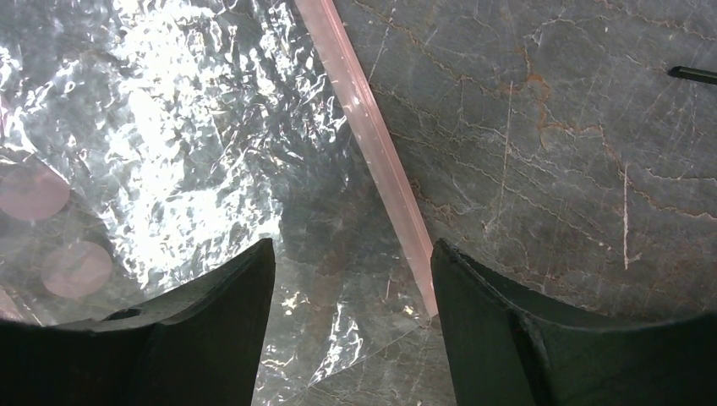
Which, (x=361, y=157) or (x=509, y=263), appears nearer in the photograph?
(x=361, y=157)

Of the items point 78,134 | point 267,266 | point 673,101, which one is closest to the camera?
point 267,266

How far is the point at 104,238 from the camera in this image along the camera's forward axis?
0.585 feet

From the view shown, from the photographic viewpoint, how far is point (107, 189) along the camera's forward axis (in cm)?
17.3

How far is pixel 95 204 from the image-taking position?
17.4 cm

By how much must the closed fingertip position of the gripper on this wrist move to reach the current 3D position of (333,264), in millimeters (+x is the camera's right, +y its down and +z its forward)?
(-11, 16, 50)

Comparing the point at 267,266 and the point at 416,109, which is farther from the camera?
the point at 416,109

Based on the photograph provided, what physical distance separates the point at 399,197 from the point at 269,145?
72 mm

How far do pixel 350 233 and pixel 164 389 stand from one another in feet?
0.45

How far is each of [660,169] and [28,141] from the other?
33.3 cm

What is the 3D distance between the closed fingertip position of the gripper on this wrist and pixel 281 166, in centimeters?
6.0

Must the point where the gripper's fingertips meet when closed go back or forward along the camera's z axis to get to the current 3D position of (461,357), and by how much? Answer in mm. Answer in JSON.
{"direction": "back", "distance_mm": 43}

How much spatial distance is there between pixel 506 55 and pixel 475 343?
15.2 centimetres

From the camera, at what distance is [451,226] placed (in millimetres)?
204

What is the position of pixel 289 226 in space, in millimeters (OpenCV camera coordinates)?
(-35, 11, 190)

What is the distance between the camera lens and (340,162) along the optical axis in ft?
0.61

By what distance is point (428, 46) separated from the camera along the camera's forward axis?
17.9cm

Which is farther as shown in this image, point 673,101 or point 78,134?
point 673,101

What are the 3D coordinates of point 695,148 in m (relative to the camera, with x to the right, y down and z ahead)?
(0.201, -0.033, 0.216)

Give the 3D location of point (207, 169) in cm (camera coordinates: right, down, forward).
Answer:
(-7.3, -1.7, 17.7)

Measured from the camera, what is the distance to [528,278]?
22.1 cm

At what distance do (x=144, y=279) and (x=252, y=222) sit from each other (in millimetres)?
63

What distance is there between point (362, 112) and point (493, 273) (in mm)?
107

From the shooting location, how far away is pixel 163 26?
0.16 meters

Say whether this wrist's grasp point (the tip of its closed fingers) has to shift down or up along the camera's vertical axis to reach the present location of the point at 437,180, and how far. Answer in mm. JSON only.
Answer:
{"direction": "up", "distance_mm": 29}

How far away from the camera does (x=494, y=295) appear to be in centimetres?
8.8

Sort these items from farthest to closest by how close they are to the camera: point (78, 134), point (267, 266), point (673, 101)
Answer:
point (673, 101) → point (78, 134) → point (267, 266)
